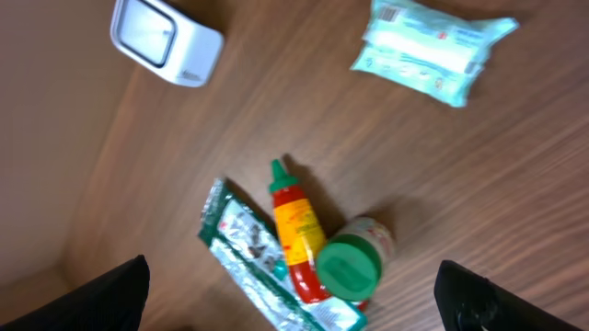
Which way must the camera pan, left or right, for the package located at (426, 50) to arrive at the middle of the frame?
right

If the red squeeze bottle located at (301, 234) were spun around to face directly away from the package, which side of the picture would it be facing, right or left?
left

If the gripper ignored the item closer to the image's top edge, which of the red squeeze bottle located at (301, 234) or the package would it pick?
the red squeeze bottle

